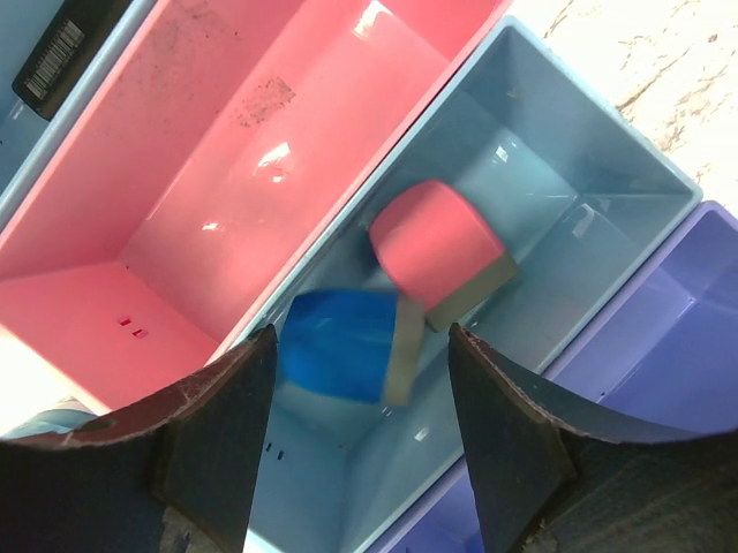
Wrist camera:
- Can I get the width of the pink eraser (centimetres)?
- 4.1 centimeters.
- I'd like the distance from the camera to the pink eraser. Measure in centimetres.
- 17.1 centimeters.
